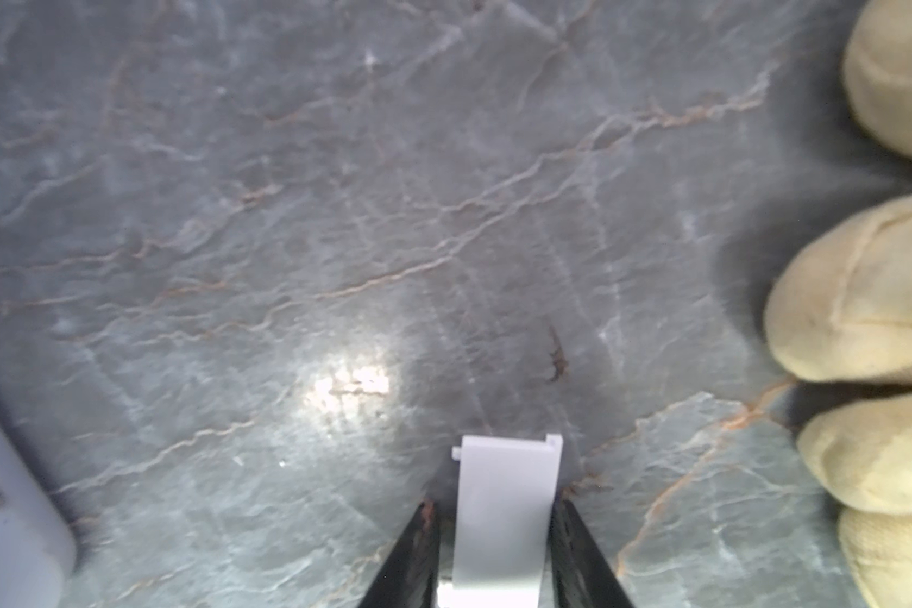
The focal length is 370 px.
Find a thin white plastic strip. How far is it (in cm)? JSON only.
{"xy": [504, 525], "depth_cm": 9.4}
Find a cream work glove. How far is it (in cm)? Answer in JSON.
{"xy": [898, 317], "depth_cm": 6.7}
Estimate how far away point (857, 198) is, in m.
0.076
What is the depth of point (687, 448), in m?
0.091
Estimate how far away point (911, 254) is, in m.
0.062
